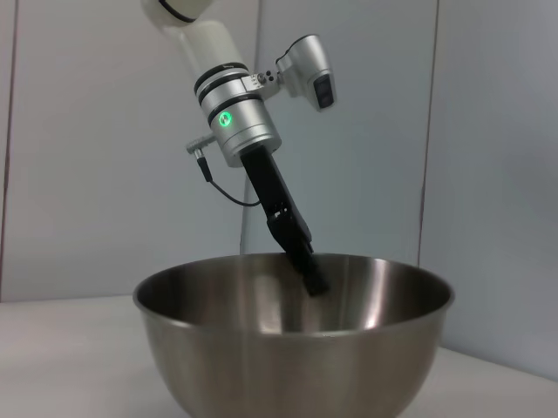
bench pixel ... (60,357)
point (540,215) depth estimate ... 0.60 m
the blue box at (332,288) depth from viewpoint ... Not visible
